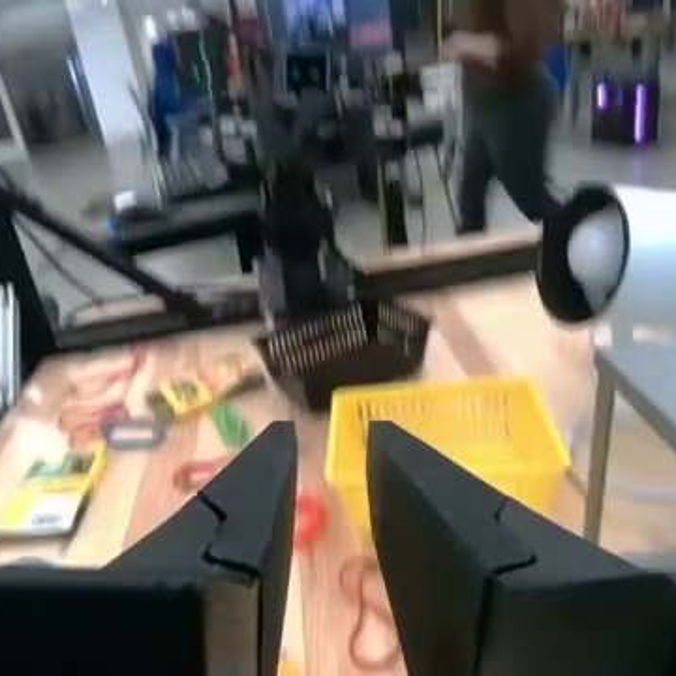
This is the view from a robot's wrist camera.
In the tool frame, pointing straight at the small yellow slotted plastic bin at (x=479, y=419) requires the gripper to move down.
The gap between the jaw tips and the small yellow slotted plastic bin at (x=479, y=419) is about 40.6 cm.
